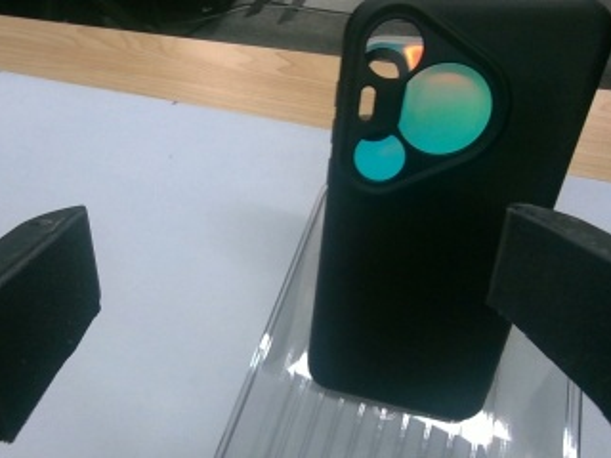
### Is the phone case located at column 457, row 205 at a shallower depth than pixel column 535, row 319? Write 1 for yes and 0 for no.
0

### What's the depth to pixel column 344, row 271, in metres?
Approx. 0.176 metres

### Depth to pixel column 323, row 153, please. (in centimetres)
Approx. 28.5 centimetres

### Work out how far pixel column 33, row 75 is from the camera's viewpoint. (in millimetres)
Approx. 396 millimetres

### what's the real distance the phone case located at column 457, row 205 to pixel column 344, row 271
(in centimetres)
Approx. 5.1 centimetres

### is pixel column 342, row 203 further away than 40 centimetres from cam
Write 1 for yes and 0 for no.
0

